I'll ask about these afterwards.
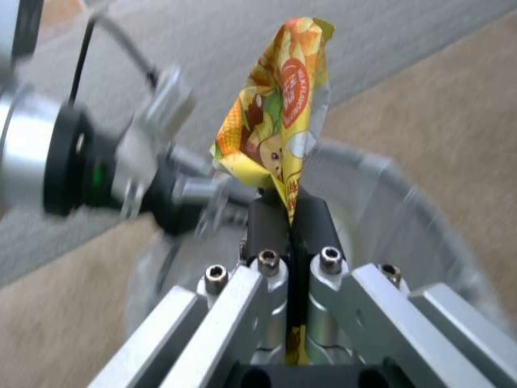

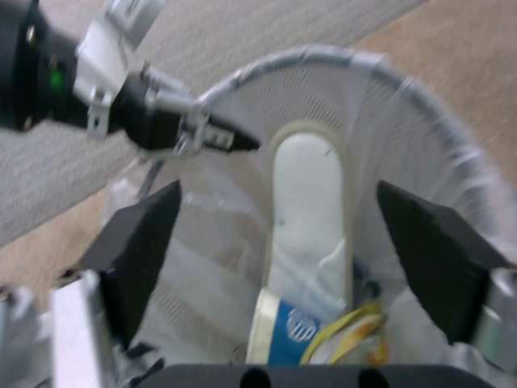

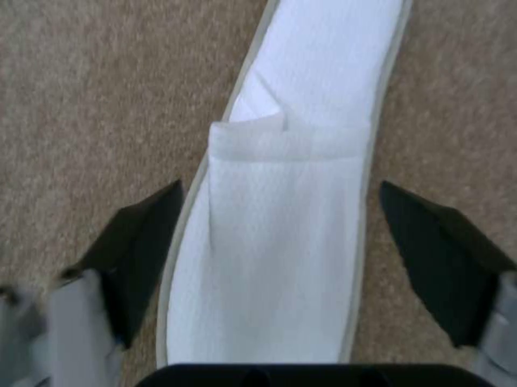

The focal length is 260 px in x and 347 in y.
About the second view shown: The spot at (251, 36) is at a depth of 96.8 cm.
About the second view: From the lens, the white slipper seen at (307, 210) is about 25.4 cm away.
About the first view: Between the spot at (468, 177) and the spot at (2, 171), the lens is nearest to the spot at (2, 171).
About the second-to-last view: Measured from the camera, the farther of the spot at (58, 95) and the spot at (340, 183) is the spot at (340, 183).
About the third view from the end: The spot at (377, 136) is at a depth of 67.1 cm.
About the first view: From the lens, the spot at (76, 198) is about 17.7 cm away.
